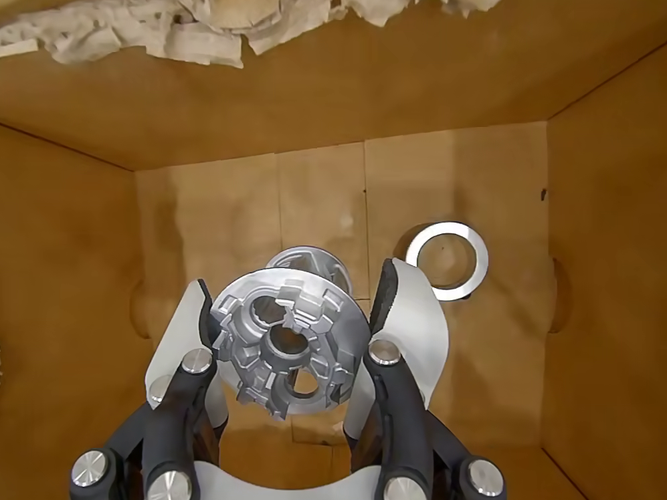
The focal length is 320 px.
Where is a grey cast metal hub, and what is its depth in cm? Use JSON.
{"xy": [327, 325], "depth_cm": 10.5}
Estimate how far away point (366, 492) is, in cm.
6.0
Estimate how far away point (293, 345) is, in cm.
11.5
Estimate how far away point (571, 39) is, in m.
0.104
